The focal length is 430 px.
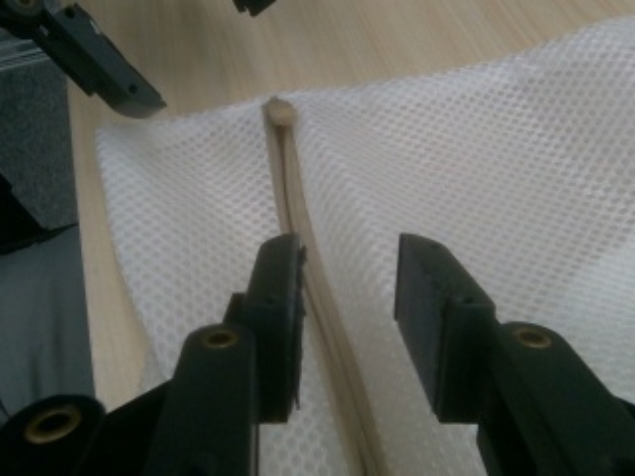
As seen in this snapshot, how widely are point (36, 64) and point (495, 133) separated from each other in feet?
4.017

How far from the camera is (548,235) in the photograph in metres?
0.162

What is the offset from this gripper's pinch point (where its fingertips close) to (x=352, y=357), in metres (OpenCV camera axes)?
(0.005, 0.033, 0.031)

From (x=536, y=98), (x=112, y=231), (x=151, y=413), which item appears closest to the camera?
(x=151, y=413)

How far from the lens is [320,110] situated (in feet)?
0.619

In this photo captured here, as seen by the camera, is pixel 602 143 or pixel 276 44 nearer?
pixel 602 143

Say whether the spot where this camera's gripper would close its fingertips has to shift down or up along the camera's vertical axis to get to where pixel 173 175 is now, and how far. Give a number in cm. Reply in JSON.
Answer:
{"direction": "up", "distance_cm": 3.2}

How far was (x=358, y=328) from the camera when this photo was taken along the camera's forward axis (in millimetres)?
147

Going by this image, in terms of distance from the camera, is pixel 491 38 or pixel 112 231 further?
pixel 491 38

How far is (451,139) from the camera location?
181 mm

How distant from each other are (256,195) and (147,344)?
0.224ft

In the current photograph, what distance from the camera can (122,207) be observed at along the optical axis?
164 mm

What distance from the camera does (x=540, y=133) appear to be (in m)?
0.179

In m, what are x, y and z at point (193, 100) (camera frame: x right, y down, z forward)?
(-0.057, -0.064, 0.198)

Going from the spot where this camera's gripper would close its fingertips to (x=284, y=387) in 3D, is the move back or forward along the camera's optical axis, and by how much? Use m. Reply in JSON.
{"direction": "back", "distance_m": 0.039}

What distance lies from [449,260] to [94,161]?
165 millimetres

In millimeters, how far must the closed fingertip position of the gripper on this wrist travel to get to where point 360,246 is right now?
46

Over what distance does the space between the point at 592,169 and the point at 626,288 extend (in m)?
0.049

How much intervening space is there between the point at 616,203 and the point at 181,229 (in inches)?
6.52

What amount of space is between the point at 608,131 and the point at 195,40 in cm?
18.9

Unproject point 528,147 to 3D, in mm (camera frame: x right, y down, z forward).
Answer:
(86, -37, 177)

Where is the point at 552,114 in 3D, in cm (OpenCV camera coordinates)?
(9.8, -5.2, 18.2)

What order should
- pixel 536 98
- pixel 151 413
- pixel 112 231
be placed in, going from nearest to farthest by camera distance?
pixel 151 413 < pixel 112 231 < pixel 536 98

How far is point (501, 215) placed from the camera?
0.165 metres

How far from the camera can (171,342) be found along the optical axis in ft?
0.469

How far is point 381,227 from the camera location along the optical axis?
0.525 ft

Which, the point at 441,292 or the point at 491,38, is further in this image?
the point at 491,38
